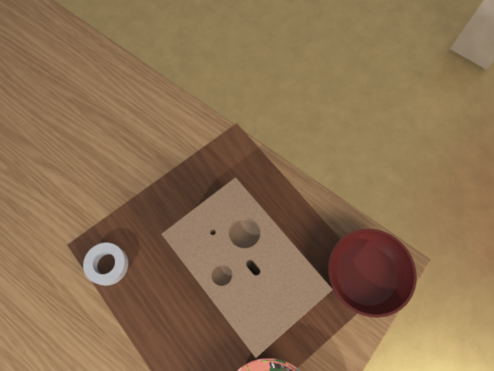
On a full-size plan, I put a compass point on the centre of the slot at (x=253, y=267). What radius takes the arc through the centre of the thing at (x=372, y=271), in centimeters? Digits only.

16.3

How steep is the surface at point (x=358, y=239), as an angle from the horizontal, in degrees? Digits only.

59

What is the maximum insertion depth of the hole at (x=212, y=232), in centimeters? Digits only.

1.0

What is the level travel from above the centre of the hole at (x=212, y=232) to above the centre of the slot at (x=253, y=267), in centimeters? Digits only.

7.1

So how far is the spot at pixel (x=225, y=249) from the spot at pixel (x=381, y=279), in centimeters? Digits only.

23.1

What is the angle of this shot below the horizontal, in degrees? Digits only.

70

